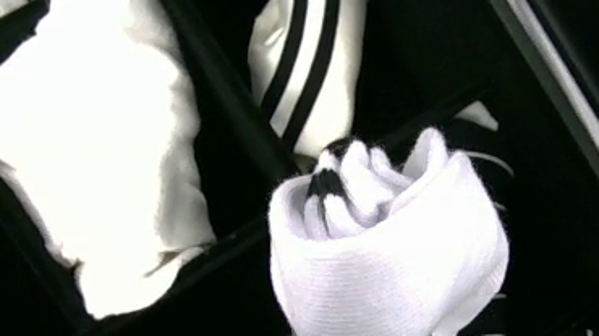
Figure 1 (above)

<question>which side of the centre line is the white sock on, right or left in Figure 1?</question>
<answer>left</answer>
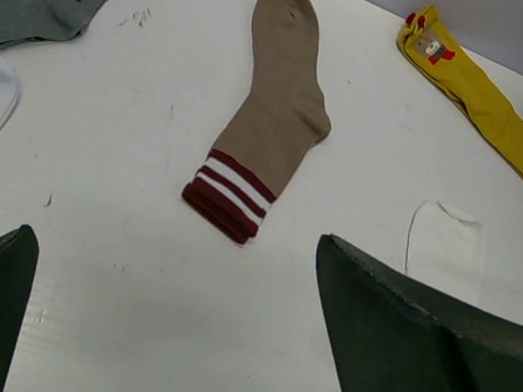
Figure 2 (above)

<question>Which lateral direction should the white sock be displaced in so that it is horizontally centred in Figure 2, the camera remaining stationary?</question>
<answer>left</answer>
